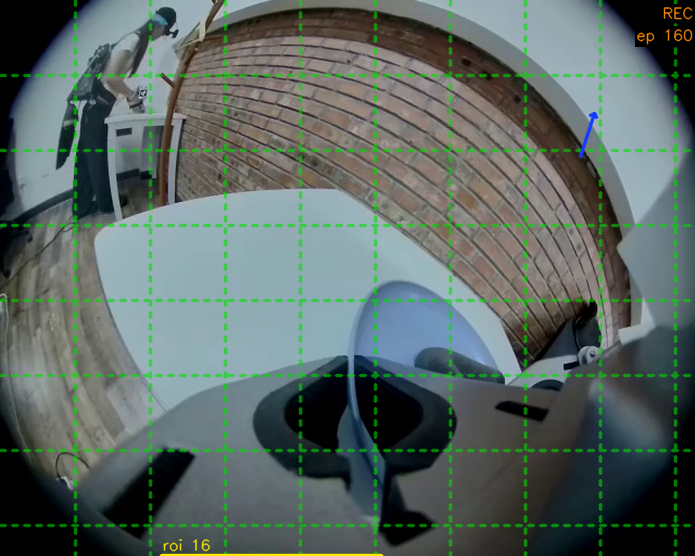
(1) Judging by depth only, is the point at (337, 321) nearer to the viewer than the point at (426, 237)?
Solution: Yes.
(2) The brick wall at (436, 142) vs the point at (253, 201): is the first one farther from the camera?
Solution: Yes.
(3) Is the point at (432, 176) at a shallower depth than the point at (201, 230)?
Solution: No.
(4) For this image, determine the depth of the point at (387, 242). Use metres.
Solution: Around 0.388 m.
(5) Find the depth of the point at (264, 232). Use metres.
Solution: That's 0.188 m.
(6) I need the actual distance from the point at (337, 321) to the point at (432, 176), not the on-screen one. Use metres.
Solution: Estimated: 0.525 m.
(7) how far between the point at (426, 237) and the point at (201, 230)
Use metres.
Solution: The distance is about 0.575 m.
